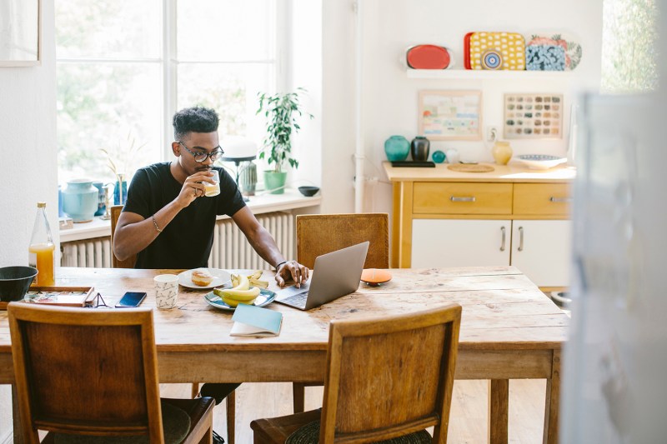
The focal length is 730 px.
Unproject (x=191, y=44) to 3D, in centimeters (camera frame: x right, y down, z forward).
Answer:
(-81, -101, 416)

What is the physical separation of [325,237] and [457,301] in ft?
2.44

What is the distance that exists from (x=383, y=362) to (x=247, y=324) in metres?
0.43

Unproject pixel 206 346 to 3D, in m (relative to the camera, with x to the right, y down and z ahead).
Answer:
(-0.32, 0.31, 1.83)

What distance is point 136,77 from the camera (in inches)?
158

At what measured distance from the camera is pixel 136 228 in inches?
99.8

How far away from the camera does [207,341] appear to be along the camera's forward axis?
1.85m

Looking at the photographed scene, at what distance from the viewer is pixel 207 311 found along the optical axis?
209 cm

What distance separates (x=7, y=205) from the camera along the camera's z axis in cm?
246

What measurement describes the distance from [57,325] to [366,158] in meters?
3.05

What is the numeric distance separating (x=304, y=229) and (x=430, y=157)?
1.89m

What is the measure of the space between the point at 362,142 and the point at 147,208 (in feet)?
6.22

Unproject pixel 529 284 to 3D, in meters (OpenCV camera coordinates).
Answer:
(0.65, 0.21, 2.42)

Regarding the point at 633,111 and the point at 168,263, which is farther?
the point at 168,263

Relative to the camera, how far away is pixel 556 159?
436 centimetres

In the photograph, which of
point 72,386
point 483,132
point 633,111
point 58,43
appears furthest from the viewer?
point 483,132

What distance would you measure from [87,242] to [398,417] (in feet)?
7.48

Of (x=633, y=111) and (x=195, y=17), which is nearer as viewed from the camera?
(x=633, y=111)

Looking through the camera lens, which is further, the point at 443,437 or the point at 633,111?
the point at 443,437

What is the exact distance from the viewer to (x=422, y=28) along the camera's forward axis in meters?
4.41

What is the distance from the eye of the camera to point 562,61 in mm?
4387

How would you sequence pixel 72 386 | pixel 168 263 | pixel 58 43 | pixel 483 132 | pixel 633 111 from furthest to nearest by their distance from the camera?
1. pixel 483 132
2. pixel 58 43
3. pixel 168 263
4. pixel 72 386
5. pixel 633 111

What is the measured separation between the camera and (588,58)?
176 inches
